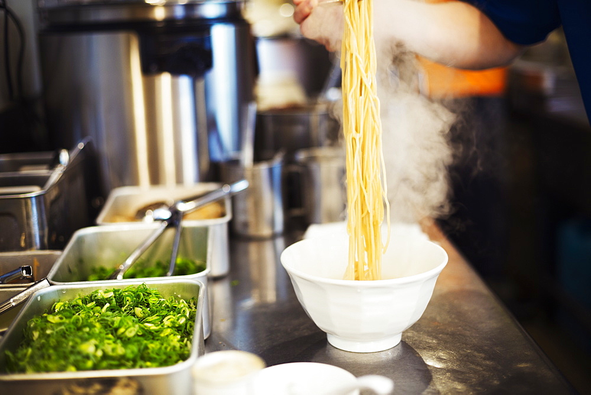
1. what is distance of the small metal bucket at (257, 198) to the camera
129.9 centimeters.
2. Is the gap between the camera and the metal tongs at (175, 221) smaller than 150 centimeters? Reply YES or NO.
YES.
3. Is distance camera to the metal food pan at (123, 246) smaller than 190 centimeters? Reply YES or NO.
YES.
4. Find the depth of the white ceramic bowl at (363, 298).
89.0 centimeters.
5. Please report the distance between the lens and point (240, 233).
132.3 centimeters.
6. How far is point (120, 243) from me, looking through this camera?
114.2 centimeters.
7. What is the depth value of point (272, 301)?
109.3 centimeters.
